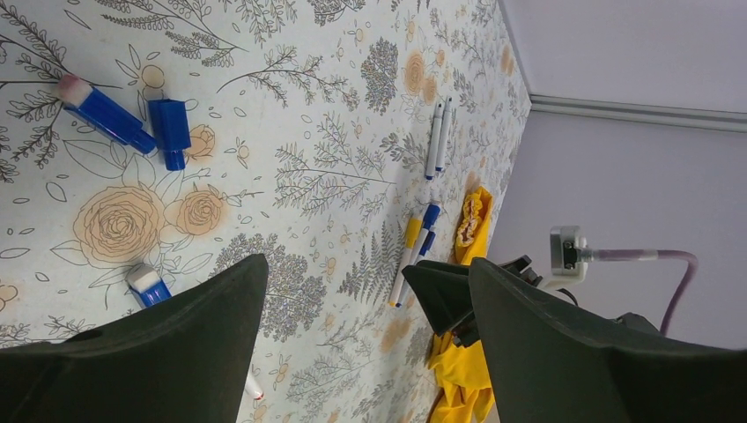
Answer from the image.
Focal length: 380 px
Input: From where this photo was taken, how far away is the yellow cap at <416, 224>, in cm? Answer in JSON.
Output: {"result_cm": 44.4}
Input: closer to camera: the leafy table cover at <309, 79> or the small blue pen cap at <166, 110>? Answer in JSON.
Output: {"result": "small blue pen cap"}
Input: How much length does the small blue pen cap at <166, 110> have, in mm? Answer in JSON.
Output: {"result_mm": 33}
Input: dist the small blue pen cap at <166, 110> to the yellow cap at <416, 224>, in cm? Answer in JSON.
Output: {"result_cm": 31.2}
